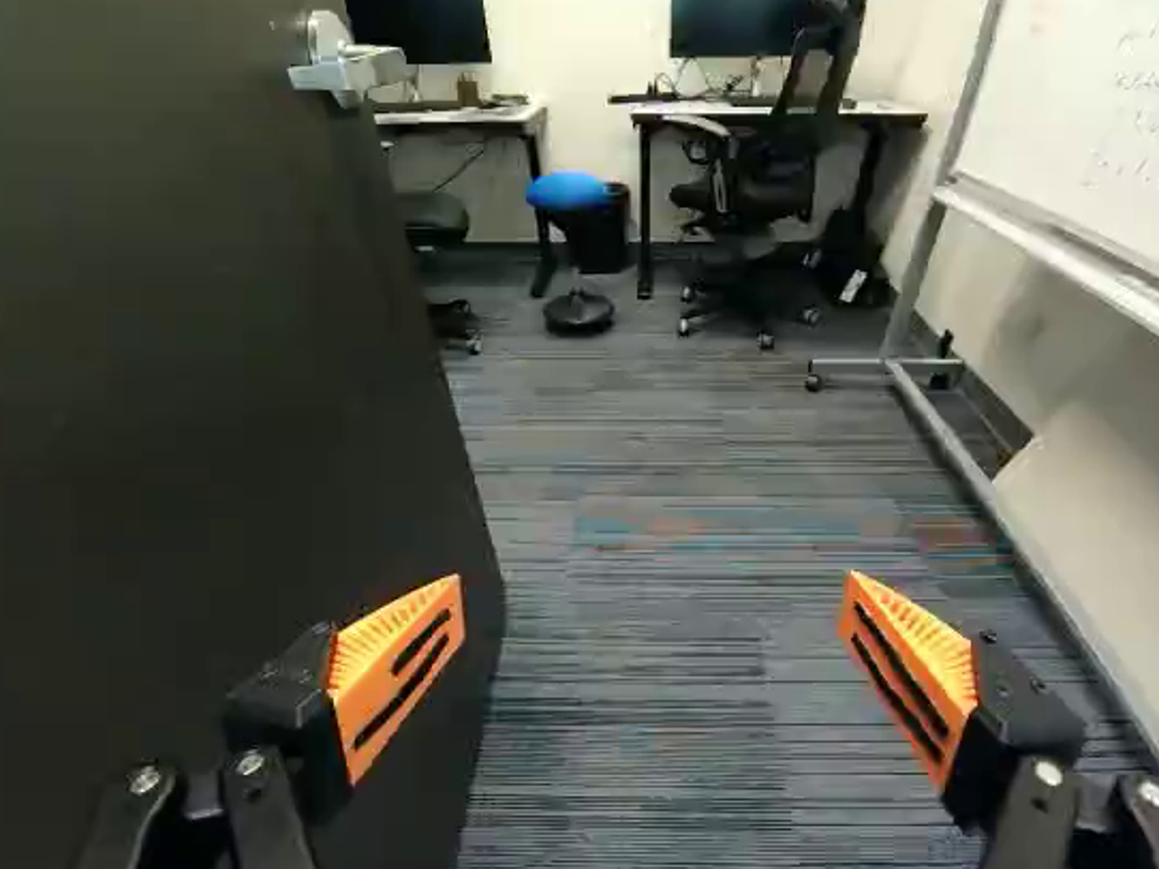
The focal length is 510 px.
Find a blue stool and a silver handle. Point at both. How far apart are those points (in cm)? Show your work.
Blue stool: at (574, 202), depth ≈ 188.1 cm
Silver handle: at (343, 65), depth ≈ 46.0 cm
Offset across the image ≈ 62.7 cm
Depth offset = 188.1 - 46.0 = 142.1 cm
Total distance = √(offset across the image² + depth offset²) = √(62.7² + 142.1²) = 155.3 cm
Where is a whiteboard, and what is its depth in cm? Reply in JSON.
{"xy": [1140, 116], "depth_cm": 84.8}
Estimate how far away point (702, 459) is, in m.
1.585
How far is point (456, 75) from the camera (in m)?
2.411
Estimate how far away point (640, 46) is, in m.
2.335
